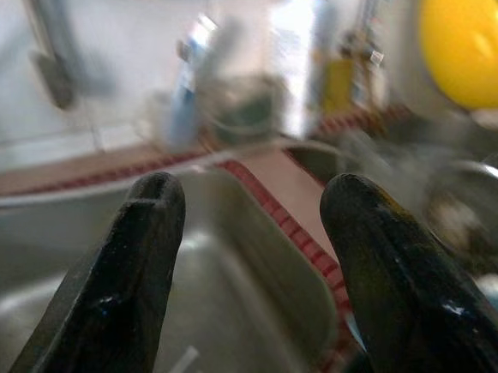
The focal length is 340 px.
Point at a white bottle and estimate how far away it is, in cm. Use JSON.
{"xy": [300, 19], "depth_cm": 45.0}
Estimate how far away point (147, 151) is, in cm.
50.9
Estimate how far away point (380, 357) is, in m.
0.071
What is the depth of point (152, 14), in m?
0.455
